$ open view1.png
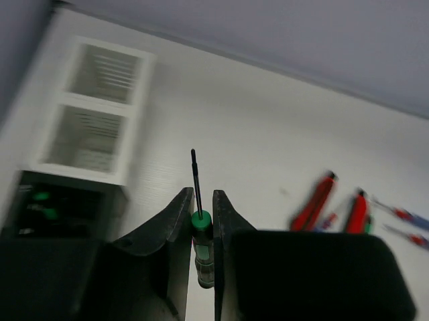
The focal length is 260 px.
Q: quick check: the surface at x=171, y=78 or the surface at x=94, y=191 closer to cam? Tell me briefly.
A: the surface at x=94, y=191
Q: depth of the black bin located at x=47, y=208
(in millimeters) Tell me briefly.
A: About 298 mm.
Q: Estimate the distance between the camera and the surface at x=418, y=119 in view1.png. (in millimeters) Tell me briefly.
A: Around 620 mm.
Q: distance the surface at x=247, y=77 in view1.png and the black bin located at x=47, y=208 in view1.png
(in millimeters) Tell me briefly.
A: Estimated: 428 mm.
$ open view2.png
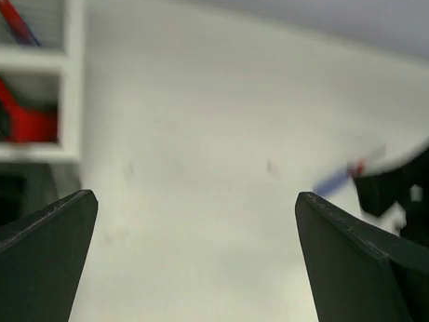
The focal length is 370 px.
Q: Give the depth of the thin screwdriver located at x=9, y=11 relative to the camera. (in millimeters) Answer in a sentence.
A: The thin screwdriver located at x=9, y=11 sits about 368 mm away.
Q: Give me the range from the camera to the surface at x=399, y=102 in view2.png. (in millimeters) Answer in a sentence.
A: It's about 612 mm away.
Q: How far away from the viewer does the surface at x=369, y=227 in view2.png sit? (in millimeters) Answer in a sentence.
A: The camera is 102 mm from the surface at x=369, y=227 in view2.png.
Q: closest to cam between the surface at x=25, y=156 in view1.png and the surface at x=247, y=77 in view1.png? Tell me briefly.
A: Going with the surface at x=25, y=156 in view1.png.
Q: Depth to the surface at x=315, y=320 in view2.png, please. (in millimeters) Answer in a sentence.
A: Its depth is about 446 mm.
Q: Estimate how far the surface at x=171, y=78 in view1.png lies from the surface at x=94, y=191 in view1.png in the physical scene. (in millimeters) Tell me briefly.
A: Estimated: 295 mm.
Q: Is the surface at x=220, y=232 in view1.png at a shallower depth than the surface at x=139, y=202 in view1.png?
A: Yep
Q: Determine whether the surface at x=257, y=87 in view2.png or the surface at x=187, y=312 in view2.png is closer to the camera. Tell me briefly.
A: Going with the surface at x=187, y=312 in view2.png.
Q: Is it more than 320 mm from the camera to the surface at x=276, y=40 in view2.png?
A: Yep
